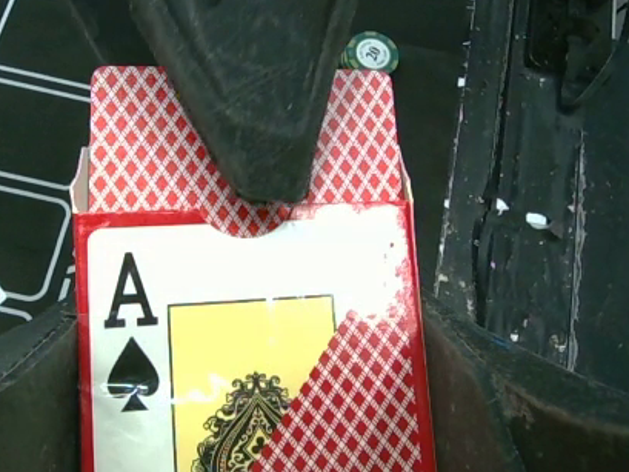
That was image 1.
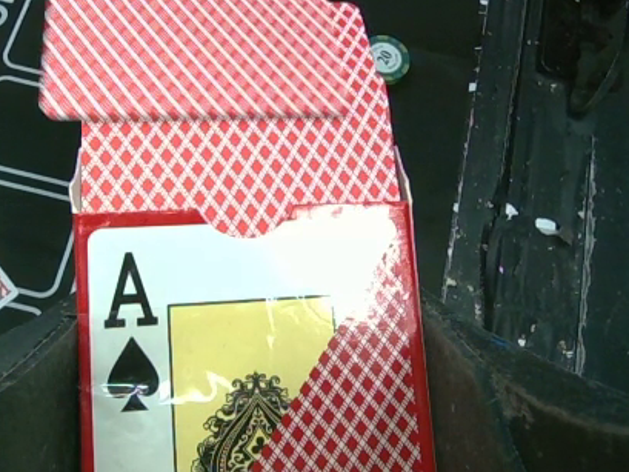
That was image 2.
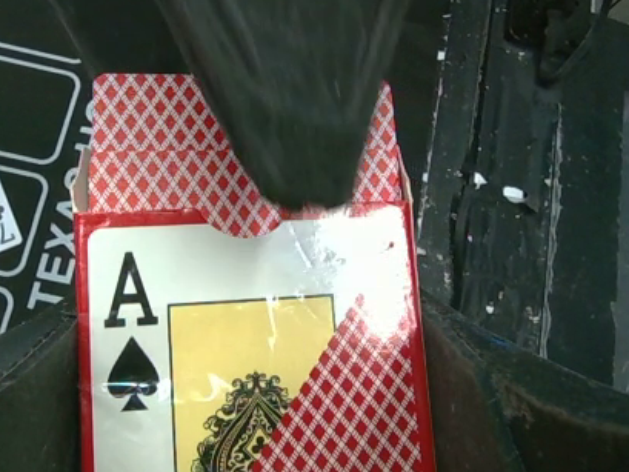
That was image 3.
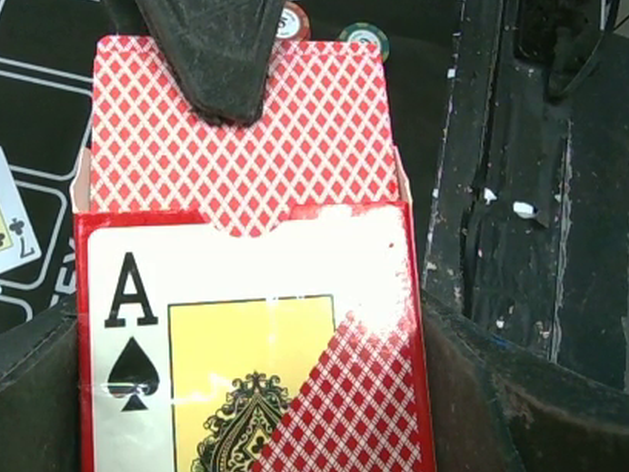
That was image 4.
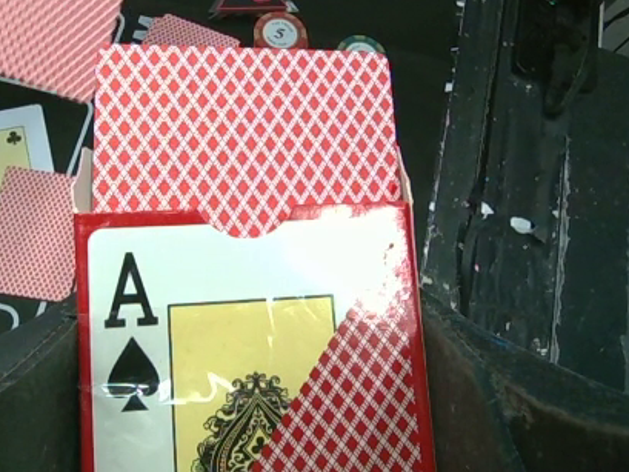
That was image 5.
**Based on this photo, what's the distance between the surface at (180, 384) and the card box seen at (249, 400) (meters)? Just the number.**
0.013

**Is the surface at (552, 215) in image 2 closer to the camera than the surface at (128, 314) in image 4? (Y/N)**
N.

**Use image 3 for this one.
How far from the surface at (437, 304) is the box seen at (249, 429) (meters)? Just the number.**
0.044

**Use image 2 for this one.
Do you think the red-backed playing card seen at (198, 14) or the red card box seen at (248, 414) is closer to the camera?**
red card box

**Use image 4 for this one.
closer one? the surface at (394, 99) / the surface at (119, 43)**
surface at (119, 43)

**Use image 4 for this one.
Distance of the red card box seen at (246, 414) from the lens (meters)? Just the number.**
0.106

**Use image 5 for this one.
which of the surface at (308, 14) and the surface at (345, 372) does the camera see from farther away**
surface at (308, 14)

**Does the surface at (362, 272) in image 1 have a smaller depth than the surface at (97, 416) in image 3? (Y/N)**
N.

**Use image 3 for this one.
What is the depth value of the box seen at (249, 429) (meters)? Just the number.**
0.105

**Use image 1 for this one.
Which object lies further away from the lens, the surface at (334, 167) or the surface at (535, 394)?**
surface at (334, 167)

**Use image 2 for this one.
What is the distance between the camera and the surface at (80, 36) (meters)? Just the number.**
0.120

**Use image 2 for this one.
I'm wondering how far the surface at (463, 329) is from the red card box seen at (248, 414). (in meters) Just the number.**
0.041

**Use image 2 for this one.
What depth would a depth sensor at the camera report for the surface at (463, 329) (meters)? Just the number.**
0.109

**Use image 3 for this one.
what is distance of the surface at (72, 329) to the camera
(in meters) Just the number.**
0.100

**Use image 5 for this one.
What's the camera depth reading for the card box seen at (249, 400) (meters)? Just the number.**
0.108

